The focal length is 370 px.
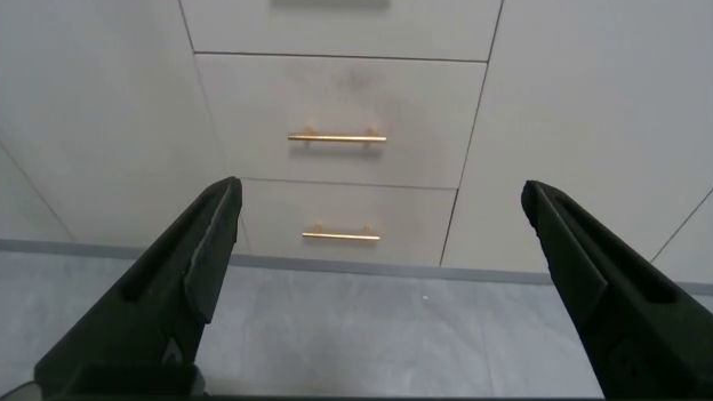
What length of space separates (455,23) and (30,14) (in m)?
0.568

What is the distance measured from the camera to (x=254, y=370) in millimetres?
686

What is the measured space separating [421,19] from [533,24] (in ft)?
0.460

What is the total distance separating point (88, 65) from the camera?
1.823 ft

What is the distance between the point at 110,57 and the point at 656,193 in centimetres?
90.5

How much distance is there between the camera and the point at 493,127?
1.892 ft

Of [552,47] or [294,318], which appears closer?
[552,47]

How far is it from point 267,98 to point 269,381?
1.604 ft

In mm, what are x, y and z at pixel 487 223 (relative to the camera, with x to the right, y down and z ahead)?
(253, 44, 727)

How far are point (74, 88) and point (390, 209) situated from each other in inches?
21.98

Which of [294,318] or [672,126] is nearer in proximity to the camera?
[672,126]

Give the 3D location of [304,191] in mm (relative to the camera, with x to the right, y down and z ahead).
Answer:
(-97, -17, 703)

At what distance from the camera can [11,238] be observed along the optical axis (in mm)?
880

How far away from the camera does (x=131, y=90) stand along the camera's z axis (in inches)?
22.87

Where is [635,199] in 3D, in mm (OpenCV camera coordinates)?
(492, -2, 657)

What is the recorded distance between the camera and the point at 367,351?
712 mm

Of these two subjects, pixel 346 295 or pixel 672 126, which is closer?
pixel 672 126

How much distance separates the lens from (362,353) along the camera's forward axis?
2.325ft

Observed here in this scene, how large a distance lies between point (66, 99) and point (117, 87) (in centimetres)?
10.1

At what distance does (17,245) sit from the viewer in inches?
35.12

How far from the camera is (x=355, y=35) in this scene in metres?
0.495
